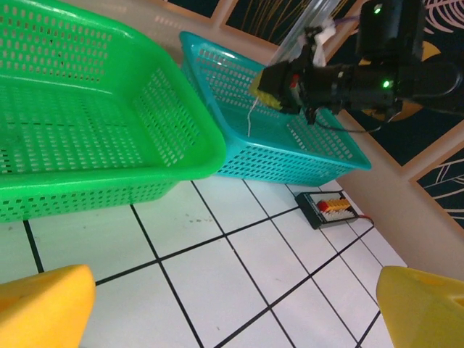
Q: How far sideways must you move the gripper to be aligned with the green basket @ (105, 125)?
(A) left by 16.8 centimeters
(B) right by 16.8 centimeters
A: (A)
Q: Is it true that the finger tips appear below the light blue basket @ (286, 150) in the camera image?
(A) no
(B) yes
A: (B)
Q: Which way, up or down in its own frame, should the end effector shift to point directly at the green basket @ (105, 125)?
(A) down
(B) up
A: (A)
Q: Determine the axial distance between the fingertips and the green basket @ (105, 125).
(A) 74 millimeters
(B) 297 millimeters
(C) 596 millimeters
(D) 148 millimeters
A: (B)
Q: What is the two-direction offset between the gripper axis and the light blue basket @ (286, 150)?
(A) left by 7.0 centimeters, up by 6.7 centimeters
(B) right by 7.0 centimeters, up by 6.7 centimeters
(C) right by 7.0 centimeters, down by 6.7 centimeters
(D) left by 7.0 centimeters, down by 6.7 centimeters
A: (C)
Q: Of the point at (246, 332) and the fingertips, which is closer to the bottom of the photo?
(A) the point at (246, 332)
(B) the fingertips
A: (A)
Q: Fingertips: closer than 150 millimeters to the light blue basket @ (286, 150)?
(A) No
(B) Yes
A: (A)
